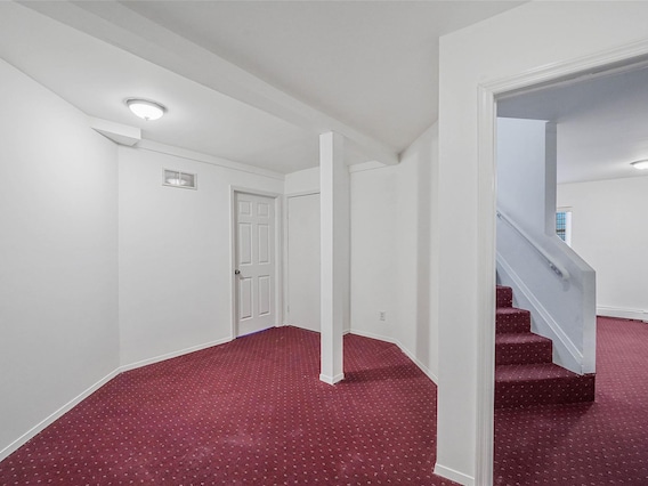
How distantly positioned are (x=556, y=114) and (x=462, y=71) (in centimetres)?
176

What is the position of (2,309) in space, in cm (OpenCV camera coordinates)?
(-188, 39, 187)

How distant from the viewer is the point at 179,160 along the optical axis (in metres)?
3.49

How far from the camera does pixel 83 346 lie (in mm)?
2551

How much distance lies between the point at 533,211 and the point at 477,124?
6.85 feet

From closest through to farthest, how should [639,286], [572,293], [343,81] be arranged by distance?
1. [343,81]
2. [572,293]
3. [639,286]

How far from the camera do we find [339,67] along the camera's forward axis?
6.20 feet

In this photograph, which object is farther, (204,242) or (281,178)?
(281,178)

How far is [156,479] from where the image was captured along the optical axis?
65.2 inches

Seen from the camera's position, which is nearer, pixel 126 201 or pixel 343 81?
pixel 343 81

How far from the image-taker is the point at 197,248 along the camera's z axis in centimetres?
366

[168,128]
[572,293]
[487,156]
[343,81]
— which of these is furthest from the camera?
[168,128]

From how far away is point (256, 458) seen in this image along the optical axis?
1779 mm

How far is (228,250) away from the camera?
13.0 ft

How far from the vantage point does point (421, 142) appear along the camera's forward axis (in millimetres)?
3023

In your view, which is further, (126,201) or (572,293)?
(126,201)

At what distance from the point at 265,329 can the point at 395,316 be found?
195cm

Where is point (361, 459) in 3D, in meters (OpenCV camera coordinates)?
(0.22, 1.25, 1.73)

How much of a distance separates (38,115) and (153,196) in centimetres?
124

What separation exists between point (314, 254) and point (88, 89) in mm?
2989

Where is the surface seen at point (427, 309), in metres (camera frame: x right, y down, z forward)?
(1.02, 0.65, 2.91)

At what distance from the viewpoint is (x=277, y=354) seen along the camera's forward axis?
3455 mm

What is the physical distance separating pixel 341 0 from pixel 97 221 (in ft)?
8.63
